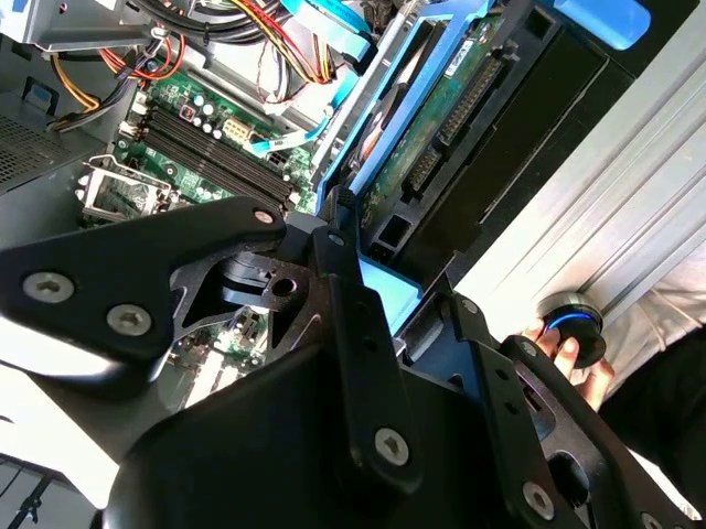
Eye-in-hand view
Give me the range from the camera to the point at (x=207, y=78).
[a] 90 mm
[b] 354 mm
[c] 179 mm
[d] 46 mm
b
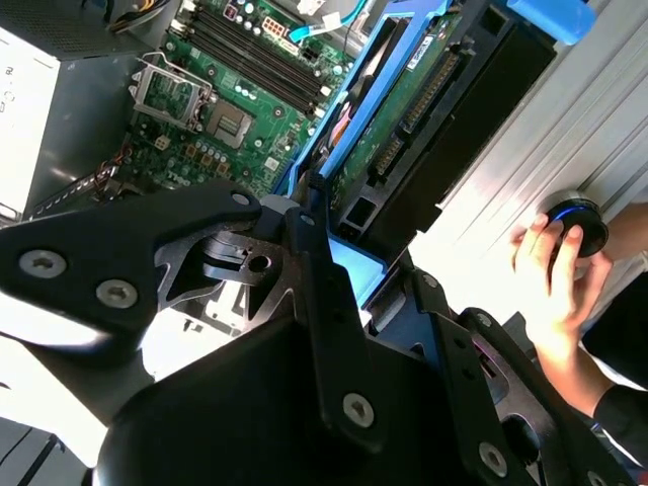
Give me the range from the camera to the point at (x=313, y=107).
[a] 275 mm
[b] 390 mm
b
